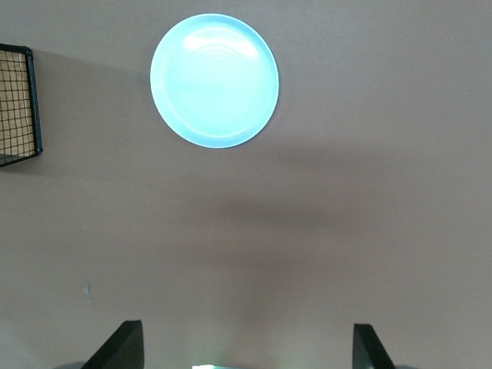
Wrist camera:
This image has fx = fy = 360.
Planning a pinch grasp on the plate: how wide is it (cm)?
19
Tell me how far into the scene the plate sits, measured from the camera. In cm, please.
53
